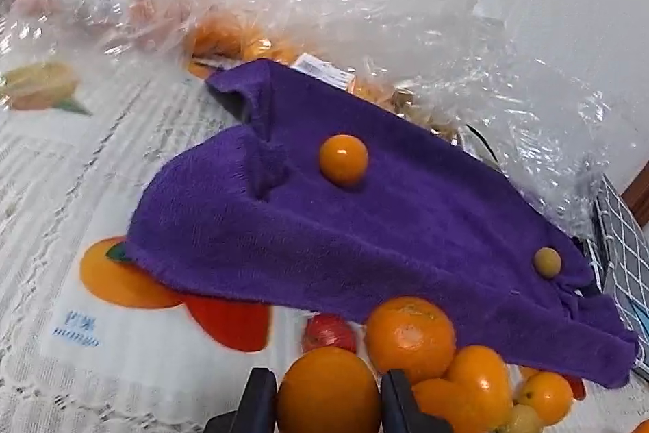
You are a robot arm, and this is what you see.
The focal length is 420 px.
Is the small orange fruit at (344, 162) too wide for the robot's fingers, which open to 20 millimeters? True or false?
True.

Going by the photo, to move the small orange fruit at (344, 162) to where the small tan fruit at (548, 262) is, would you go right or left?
Right.

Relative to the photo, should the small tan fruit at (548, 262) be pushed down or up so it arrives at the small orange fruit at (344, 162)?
Up.

